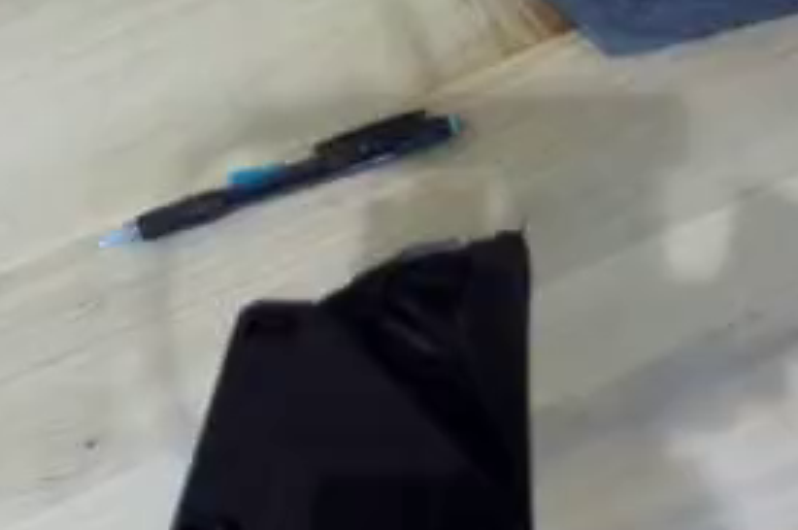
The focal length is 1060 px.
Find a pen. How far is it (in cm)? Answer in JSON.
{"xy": [409, 132], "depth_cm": 42.1}
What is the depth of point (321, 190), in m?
0.427
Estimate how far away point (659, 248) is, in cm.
43.7
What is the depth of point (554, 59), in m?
0.434
